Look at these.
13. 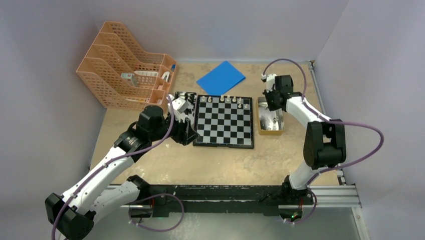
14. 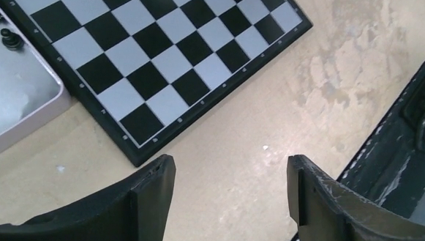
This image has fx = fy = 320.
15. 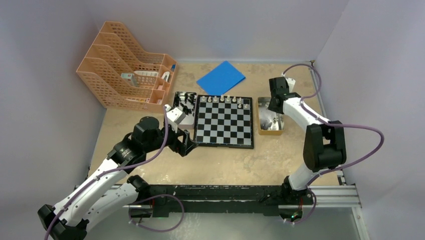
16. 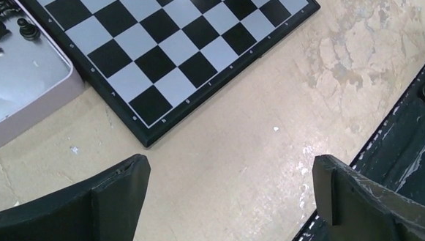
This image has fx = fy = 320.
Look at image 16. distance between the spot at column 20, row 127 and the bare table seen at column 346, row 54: 37.8 cm.
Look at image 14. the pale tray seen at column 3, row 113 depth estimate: 30.5 cm.
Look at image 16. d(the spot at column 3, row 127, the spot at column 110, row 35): 12.7 cm.
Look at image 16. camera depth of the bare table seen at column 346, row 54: 40.3 cm.
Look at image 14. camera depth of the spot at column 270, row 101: 38.1 cm.
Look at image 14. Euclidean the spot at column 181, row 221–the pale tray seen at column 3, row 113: 19.2 cm.
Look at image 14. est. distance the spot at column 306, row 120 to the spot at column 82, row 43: 26.6 cm.
